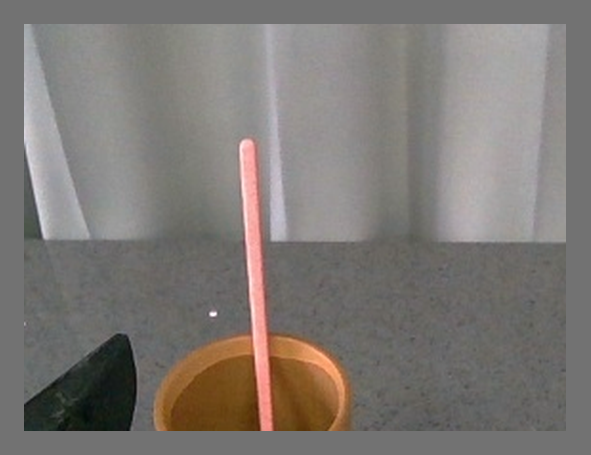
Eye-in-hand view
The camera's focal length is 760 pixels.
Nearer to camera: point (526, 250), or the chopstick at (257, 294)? The chopstick at (257, 294).
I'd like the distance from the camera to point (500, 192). 611 mm.
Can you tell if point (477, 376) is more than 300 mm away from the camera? Yes.
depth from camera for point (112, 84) 598 mm.
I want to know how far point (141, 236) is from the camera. 684 mm.
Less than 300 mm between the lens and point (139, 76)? No.
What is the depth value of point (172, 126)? 641 mm.
